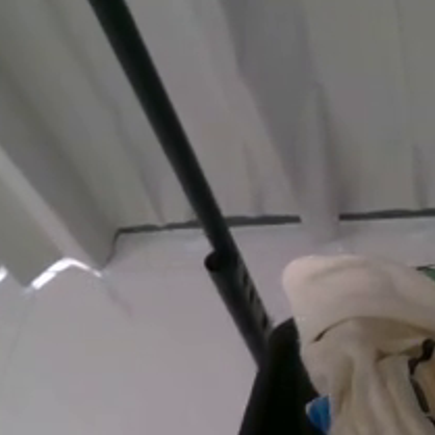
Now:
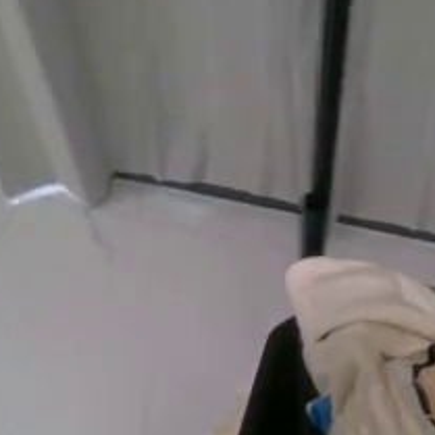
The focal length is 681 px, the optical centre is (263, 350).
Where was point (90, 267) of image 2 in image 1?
[111, 329]
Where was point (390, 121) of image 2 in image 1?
[357, 111]
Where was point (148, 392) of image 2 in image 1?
out of view
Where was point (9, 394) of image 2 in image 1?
out of view
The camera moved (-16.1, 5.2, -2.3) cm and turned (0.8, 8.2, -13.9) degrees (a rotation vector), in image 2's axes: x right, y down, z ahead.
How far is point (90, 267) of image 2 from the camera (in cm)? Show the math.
Match in image 1: (111, 329)
Lens distortion: small
Corrected for the turn = (111, 329) rotated by (-0.8, -8.2, 13.9) degrees = (15, 288)
Shift in x = 15 - 90 = -75 px
Pixels from centre = 15 - 263 = -248 px
Depth = (focal length × move right - pixels from centre × move ahead) / shift = (681 × (-16.1) - (-248) × (-2.3)) / (-75) = (-10964.1 - 570.4) / (-75) = -11534.5 / (-75) = 153.8 cm
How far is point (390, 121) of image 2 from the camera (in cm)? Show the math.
Match in image 1: (357, 111)
Lens distortion: small
Corrected for the turn = (357, 111) rotated by (-0.8, -8.2, 13.9) degrees = (312, 142)
Shift in x = 312 - 390 = -78 px
Pixels from centre = 312 - 263 = 49 px
Depth = (focal length × move right - pixels from centre × move ahead) / shift = (681 × (-16.1) - 49 × (-2.3)) / (-78) = (-10964.1 - (-112.7)) / (-78) = -10851.4 / (-78) = 139.1 cm
